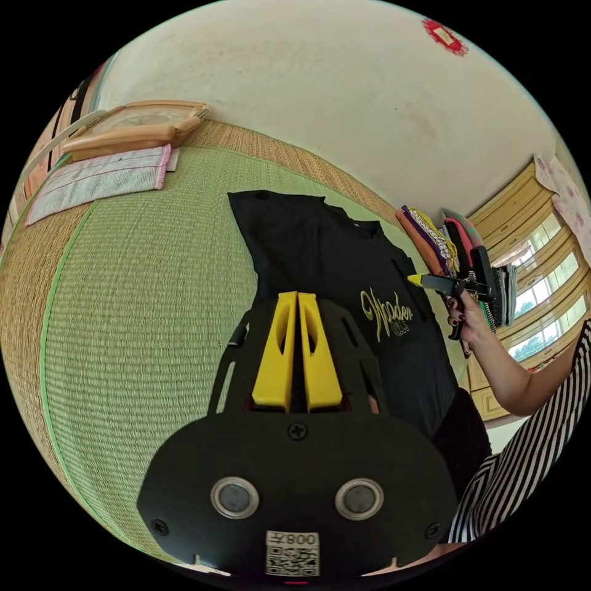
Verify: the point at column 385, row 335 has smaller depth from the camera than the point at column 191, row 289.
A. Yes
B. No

B

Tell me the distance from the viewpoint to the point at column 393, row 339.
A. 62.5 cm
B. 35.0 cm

B

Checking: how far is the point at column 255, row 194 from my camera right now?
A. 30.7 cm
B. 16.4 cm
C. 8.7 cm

A

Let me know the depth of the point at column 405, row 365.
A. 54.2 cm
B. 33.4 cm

B

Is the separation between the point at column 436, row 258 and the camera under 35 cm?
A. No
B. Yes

A

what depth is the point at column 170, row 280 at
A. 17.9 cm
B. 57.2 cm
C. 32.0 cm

A

